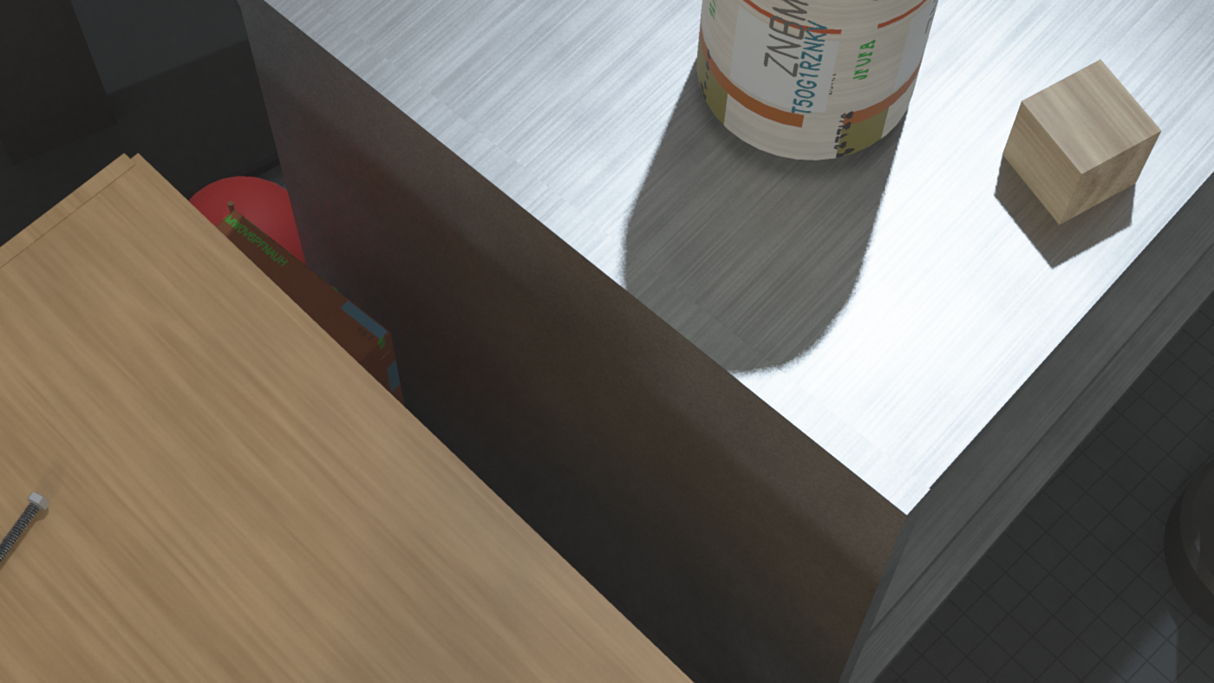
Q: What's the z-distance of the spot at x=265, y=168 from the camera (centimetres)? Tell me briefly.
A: 98 centimeters or so.
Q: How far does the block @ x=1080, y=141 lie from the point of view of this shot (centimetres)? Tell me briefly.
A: It's 62 centimeters away.
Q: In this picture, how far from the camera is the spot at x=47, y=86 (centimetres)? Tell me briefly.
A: 94 centimeters.
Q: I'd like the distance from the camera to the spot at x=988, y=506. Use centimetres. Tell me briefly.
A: That's 90 centimeters.
